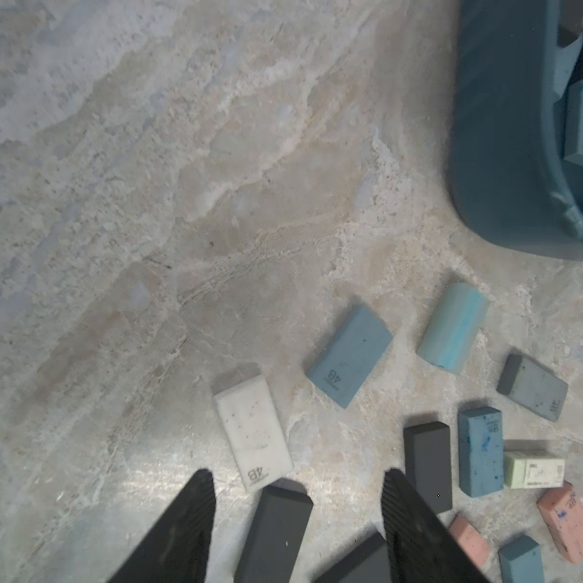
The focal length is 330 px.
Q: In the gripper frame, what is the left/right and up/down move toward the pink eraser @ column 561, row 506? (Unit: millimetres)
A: Right 166 mm, down 117 mm
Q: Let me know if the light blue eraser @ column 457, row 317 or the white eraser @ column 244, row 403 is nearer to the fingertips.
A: The white eraser
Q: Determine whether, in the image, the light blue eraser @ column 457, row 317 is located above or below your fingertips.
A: Above
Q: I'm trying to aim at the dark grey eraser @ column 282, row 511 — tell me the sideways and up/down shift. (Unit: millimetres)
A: Left 8 mm, down 67 mm
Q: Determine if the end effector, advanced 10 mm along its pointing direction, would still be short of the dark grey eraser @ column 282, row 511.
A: Yes
